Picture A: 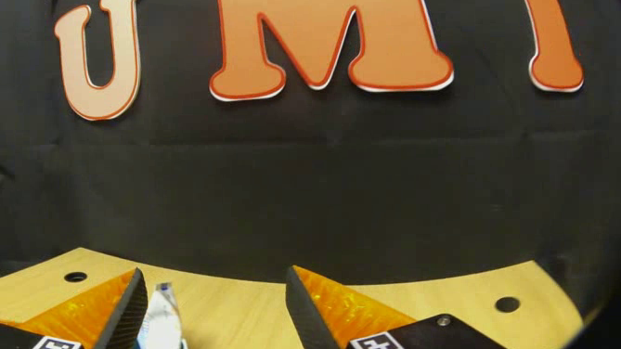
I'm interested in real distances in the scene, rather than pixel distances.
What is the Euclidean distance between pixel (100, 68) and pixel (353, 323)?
0.61 m
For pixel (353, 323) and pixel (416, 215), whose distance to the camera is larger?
Pixel (416, 215)
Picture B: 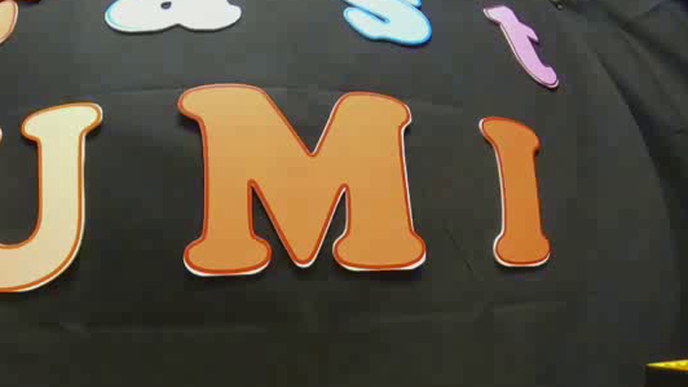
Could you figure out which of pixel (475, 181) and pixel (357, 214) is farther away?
Pixel (475, 181)
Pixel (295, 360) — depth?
0.63 m
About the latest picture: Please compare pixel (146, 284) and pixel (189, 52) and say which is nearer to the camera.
Pixel (146, 284)
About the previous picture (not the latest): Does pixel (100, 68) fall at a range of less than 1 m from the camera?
Yes
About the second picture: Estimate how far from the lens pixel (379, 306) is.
0.69 m
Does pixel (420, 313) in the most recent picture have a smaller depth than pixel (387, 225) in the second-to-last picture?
No
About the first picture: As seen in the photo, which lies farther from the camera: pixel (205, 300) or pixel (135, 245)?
Pixel (135, 245)
